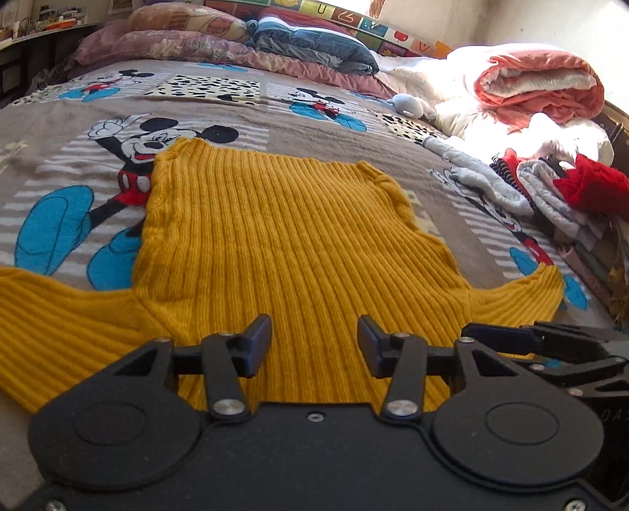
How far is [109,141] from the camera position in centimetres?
30.0

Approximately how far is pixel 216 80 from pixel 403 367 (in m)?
0.862

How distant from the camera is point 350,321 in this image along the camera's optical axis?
18.7cm

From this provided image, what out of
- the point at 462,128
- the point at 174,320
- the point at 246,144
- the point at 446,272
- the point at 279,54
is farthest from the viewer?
the point at 279,54

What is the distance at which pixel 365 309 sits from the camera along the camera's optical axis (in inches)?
7.81

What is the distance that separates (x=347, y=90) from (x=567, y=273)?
1005 millimetres

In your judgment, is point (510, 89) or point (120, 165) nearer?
point (120, 165)

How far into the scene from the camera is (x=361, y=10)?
4.003ft

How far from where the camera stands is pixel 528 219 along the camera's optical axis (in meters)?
0.523

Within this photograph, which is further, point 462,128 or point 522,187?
point 462,128

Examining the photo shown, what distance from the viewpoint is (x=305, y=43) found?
3.212ft

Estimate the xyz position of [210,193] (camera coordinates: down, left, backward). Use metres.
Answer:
(-0.054, 0.094, -0.246)

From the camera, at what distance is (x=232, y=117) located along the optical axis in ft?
1.468

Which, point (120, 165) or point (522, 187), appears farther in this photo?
point (522, 187)

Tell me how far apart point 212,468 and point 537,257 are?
55.2 centimetres

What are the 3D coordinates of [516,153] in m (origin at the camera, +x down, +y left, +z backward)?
(-0.278, -0.558, -0.640)

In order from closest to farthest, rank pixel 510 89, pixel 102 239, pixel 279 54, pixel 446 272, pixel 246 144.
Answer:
pixel 102 239
pixel 446 272
pixel 246 144
pixel 510 89
pixel 279 54

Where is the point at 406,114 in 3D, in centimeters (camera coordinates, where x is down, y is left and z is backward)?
(-49.9, -32.4, -93.4)

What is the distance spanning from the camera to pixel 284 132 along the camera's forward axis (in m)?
0.442

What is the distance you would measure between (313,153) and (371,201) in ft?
0.466

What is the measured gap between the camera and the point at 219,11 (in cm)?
102.5

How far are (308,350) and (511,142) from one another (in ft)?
2.888

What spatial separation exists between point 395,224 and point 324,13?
1.543 meters
